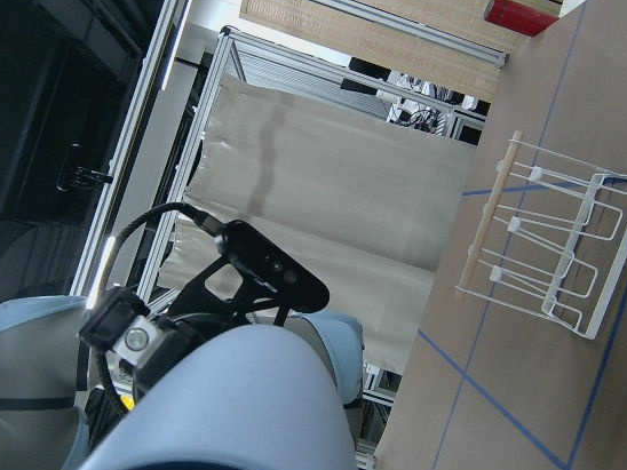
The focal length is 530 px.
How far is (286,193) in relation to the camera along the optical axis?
205.2 cm

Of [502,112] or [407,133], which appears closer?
[502,112]

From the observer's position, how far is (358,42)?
1.927 metres

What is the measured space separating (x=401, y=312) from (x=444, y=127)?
0.767 meters

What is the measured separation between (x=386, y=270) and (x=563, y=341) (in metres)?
1.243

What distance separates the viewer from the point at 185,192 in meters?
2.055

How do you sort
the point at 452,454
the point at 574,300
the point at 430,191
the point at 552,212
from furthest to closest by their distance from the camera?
1. the point at 430,191
2. the point at 452,454
3. the point at 552,212
4. the point at 574,300

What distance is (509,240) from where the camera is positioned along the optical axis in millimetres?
1076

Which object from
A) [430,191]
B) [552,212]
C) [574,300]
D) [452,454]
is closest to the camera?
[574,300]

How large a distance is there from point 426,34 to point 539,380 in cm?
97.5

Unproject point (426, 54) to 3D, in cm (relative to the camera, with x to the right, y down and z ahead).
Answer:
(41.6, -66.8, 193.1)

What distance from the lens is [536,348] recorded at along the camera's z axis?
856 millimetres

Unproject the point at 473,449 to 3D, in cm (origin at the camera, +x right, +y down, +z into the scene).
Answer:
(28.7, 38.7, 96.2)

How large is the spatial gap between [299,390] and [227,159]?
6.468 feet

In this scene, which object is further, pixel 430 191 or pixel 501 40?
pixel 430 191

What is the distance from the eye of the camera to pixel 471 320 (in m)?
1.144

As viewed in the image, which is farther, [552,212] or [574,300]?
[552,212]

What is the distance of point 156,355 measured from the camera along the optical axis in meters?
0.354

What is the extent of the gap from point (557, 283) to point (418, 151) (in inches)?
50.23

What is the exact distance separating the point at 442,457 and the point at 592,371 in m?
0.480

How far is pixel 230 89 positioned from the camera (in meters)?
2.059

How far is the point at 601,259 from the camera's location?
0.749 m

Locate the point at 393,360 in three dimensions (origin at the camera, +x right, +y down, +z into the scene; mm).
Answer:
(303, 480, 2031)
